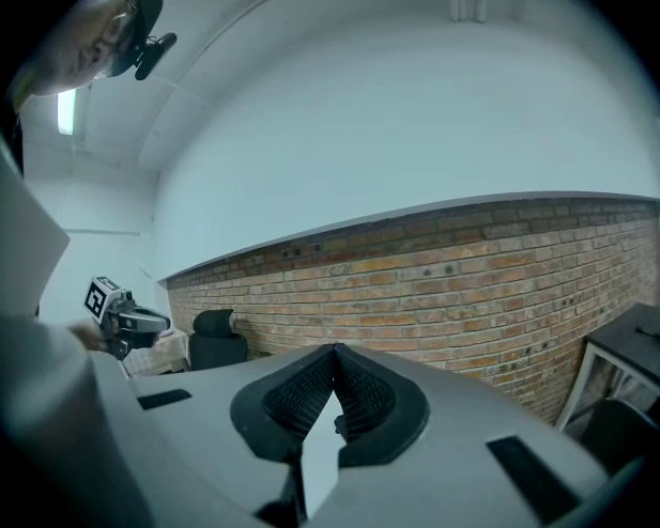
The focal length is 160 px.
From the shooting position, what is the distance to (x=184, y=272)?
1.299 metres

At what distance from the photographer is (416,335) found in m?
0.584

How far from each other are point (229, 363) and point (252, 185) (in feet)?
3.214

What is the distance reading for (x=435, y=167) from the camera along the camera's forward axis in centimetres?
42.2

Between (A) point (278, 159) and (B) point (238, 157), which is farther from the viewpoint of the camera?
(B) point (238, 157)

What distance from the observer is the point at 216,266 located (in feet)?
3.657

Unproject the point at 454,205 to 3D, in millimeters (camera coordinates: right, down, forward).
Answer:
(437, -207, 469)

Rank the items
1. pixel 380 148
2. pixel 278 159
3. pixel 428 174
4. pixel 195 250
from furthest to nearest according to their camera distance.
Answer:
pixel 195 250 > pixel 278 159 > pixel 380 148 > pixel 428 174

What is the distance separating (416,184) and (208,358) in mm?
1373

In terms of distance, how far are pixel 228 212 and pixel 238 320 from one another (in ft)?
2.375

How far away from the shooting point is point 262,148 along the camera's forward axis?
713mm

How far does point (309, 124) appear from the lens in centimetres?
60.1

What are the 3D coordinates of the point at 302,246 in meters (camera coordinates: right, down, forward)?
(-0.138, -0.087, 0.790)

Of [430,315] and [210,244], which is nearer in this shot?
[430,315]

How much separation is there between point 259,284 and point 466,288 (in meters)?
1.034

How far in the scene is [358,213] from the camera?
53.1 cm

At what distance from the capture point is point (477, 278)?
489 millimetres

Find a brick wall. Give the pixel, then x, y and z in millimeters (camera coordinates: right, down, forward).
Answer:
[472, 281], at (546, 67, 498)
